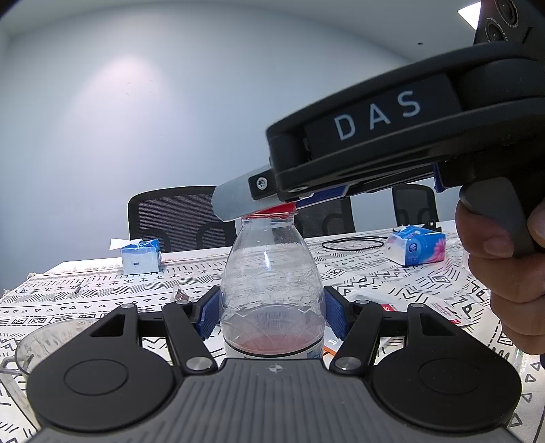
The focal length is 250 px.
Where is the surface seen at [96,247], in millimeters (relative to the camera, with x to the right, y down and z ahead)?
(-1181, 111, 1406)

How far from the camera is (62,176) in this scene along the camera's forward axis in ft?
4.13

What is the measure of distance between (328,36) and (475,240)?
2.64m

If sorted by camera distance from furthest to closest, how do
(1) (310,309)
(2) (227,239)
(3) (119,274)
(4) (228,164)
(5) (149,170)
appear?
1. (4) (228,164)
2. (5) (149,170)
3. (2) (227,239)
4. (3) (119,274)
5. (1) (310,309)

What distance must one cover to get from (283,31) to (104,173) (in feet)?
6.15

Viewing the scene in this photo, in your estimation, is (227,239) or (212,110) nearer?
(227,239)

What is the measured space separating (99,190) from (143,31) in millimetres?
1332

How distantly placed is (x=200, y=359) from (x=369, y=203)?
2.20 m

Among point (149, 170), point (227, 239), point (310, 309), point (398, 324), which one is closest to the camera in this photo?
point (398, 324)

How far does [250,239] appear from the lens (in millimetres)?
124

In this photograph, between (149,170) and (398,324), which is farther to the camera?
(149,170)

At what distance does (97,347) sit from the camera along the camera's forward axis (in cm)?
6.0

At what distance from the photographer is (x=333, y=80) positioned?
1.91m

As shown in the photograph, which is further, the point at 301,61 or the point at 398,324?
the point at 301,61

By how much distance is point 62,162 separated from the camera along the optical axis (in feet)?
4.09

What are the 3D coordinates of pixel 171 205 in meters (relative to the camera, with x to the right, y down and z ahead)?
(-0.419, -0.104, 0.991)

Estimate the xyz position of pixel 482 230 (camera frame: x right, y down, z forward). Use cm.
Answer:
(8.6, 0.0, 7.7)

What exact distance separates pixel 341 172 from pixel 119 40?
2279 millimetres

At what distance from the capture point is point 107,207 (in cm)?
142.2

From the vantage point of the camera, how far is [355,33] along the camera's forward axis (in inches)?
77.28

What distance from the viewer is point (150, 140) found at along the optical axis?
1.50 m

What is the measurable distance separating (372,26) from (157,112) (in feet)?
7.36

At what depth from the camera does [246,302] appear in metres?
0.11
